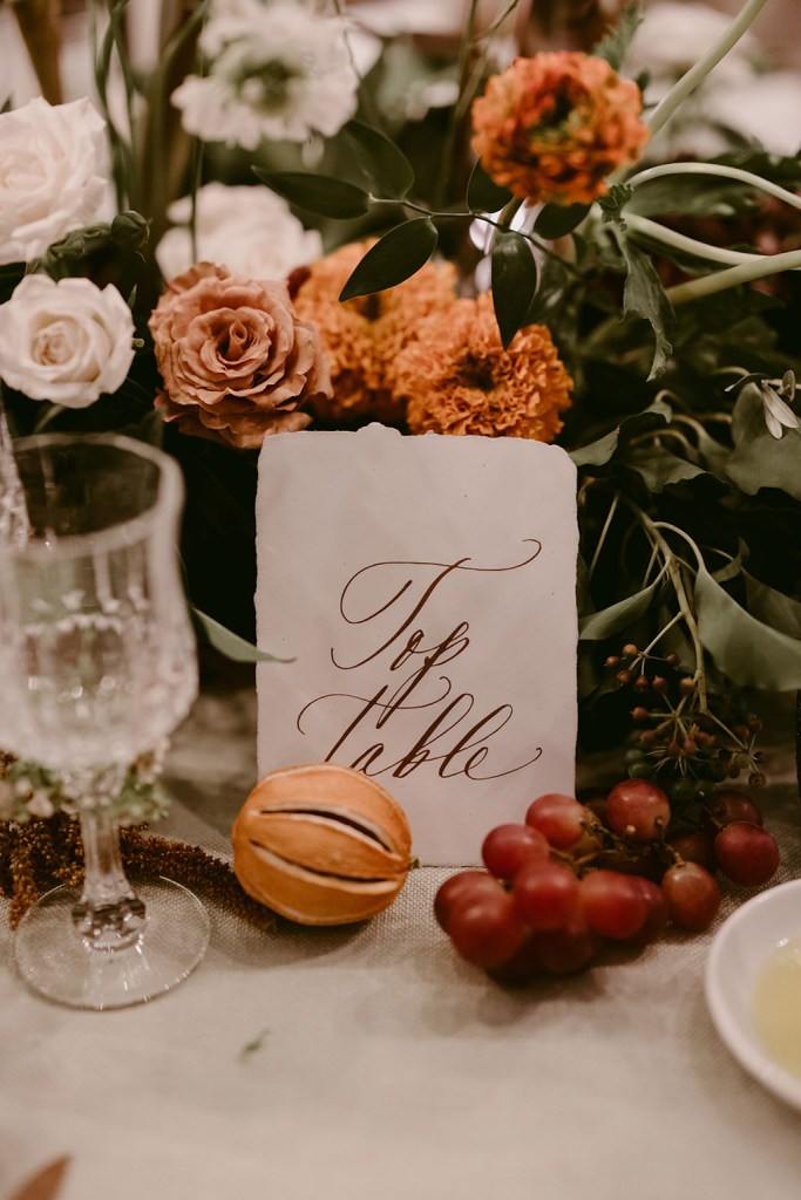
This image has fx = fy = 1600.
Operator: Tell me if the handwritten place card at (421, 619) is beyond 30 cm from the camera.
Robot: Yep
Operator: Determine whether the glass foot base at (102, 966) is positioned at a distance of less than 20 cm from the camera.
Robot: Nope
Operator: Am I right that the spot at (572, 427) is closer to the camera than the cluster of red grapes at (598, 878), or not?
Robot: Nope
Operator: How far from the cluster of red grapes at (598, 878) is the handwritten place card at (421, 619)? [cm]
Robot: Estimated: 11.0 cm.
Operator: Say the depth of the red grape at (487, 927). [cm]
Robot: I'd estimate 47.7 cm.
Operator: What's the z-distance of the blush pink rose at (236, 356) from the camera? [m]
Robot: Estimated at 0.546 m.
